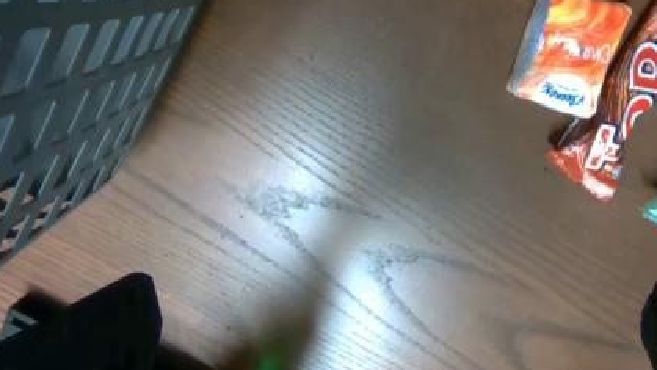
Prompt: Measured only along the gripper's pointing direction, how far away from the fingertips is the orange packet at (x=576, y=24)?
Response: 233 mm

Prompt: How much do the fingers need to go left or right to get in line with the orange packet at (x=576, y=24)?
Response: Right 109 mm

